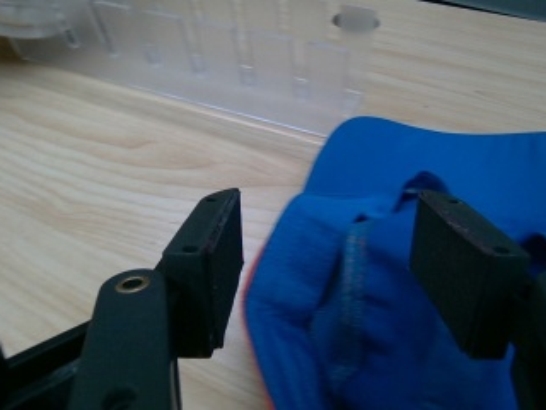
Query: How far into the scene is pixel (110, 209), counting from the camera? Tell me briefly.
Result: 0.223 m or so.
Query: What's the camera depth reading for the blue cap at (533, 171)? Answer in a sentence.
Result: Its depth is about 0.215 m.
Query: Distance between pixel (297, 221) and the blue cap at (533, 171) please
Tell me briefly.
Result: About 0.159 m apart.
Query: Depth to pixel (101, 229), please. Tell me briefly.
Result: 0.214 m from the camera.
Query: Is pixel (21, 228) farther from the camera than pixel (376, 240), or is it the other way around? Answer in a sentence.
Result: I'd go with pixel (21, 228).
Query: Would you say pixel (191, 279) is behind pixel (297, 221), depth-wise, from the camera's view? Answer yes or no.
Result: no
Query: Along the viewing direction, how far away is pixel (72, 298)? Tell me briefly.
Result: Looks like 0.187 m.
